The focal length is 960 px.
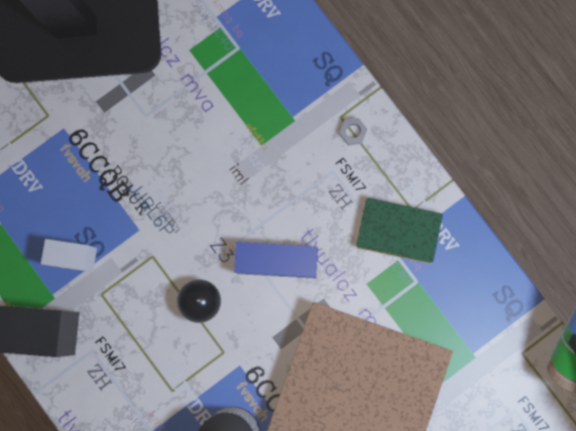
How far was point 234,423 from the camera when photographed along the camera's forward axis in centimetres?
113.0

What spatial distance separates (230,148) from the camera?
4.197ft

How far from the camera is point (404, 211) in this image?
48.58 inches

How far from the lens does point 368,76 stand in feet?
4.209

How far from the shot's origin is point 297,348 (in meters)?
1.195

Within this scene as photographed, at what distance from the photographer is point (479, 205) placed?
2.032 metres

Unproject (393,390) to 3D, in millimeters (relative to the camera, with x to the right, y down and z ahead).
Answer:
(132, 218, 1185)

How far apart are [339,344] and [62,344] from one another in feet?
1.121

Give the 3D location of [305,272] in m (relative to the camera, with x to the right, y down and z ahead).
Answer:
(0.022, 0.072, 1.211)

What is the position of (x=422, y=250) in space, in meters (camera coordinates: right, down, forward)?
(0.173, 0.045, 1.227)

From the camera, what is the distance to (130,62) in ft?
4.225

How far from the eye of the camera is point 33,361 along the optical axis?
125.8 centimetres

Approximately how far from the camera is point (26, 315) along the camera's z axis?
1.176 meters
